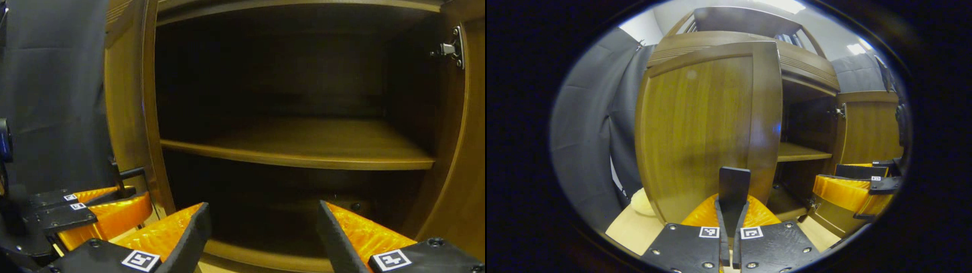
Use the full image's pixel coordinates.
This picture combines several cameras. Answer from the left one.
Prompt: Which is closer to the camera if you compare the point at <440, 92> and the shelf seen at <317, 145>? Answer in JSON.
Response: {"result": "point at <440, 92>"}

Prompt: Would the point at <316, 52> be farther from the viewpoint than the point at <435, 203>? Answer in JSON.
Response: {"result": true}

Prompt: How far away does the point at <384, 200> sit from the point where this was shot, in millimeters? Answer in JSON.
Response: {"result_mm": 417}

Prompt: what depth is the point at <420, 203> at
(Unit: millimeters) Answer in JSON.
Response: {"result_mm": 217}

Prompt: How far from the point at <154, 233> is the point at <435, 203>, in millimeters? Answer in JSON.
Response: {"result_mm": 294}

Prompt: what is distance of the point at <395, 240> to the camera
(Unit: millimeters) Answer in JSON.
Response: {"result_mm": 78}

